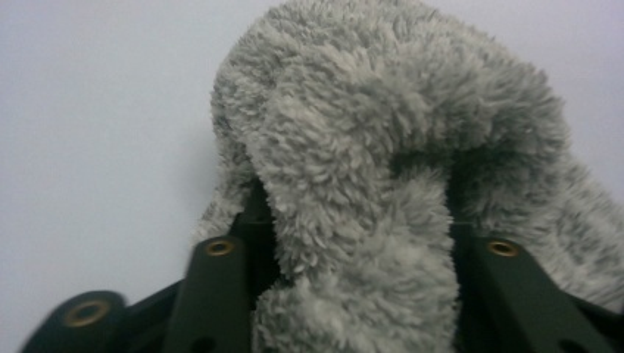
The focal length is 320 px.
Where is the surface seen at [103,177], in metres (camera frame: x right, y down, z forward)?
(-0.088, 0.000, 0.134)

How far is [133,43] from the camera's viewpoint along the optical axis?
0.188 m

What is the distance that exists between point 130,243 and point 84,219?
0.023 m

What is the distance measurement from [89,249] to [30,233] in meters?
0.025

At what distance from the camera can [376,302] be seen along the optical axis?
6.4cm

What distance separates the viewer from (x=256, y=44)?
0.087m

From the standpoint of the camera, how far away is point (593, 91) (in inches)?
6.87

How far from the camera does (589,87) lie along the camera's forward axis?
0.579 ft

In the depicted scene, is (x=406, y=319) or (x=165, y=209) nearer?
(x=406, y=319)

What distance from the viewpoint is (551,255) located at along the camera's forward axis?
0.291 ft

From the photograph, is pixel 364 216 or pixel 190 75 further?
pixel 190 75

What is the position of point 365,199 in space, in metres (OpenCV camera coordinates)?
(0.012, 0.005, 0.071)

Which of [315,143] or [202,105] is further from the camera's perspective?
[202,105]

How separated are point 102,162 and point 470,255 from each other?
146mm

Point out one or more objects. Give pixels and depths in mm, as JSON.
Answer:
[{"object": "grey fluffy cloth", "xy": [381, 169], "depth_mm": 72}]

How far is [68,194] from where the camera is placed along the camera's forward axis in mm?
129

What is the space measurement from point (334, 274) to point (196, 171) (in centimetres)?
9.2

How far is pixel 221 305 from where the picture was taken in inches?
2.18
